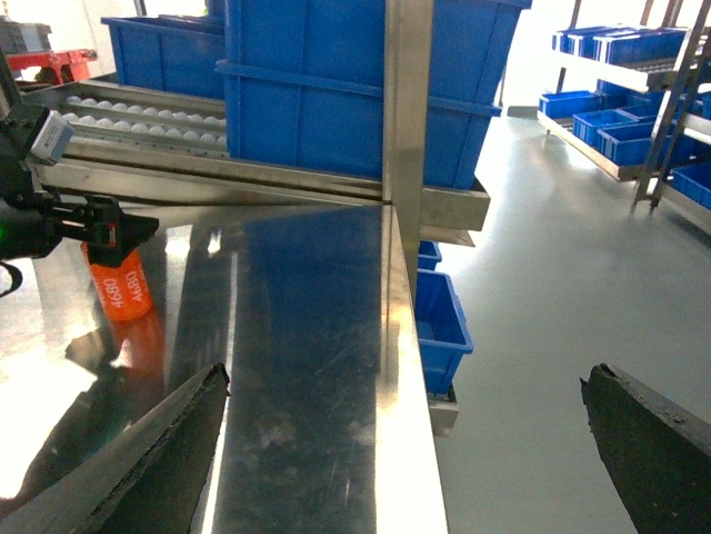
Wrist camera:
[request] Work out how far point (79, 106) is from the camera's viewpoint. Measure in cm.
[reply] 103.7 centimetres
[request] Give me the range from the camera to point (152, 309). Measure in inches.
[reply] 18.8 inches
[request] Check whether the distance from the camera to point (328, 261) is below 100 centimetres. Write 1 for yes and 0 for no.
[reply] 1
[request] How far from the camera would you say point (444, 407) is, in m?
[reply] 1.121 metres
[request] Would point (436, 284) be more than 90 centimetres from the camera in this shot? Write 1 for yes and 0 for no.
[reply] 1
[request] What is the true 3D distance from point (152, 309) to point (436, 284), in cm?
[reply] 99.0 centimetres
